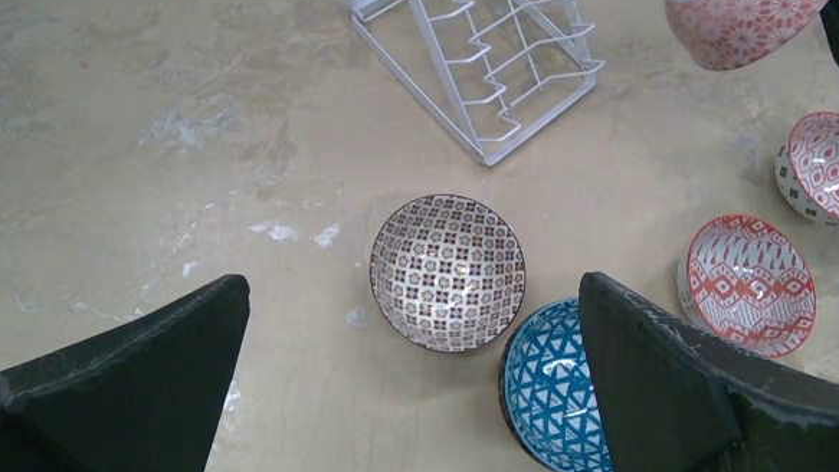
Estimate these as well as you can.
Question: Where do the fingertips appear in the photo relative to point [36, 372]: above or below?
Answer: above

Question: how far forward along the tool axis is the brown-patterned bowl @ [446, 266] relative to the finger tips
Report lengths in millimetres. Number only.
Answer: 181

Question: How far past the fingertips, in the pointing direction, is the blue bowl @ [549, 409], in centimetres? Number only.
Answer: 7.8

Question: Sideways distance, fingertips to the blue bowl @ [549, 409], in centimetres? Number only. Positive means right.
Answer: 8.7

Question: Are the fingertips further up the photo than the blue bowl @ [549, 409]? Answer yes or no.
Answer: yes

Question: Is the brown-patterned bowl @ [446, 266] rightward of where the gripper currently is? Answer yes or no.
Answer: yes

